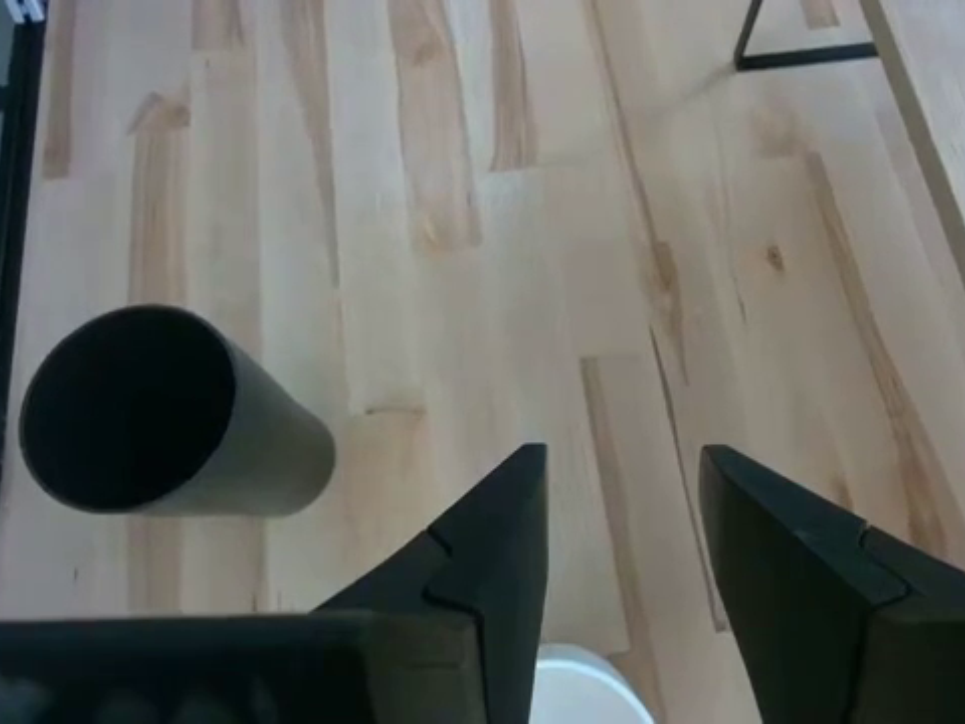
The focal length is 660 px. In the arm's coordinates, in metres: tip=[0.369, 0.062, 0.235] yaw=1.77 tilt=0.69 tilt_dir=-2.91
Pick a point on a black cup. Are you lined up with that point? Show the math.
Black cup: pixel (163, 431)
Spot straight below the gripper: (610, 551)
Gap right in the picture: about -0.200 m
Gap up in the picture: about 0.046 m
Picture right, in the arm's axes = (cos(yaw), sin(yaw)) = (cos(1.77), sin(1.77)) = (-0.198, 0.980)
Picture up, in the arm's axes = (-sin(yaw), cos(yaw)) = (-0.980, -0.198)
Move = gap right * picture right + gap up * picture up = -0.200 * (-0.198, 0.980) + 0.046 * (-0.980, -0.198) = (-0.005, -0.205) m
Goal = tip + move = (0.369, 0.062) + (-0.005, -0.205) = (0.364, -0.143) m
Length of the move = sqrt((-0.005)^2 + (-0.205)^2) = 0.205 m
Lined up (within 0.02 m)? 0.205 >= 0.02, so no
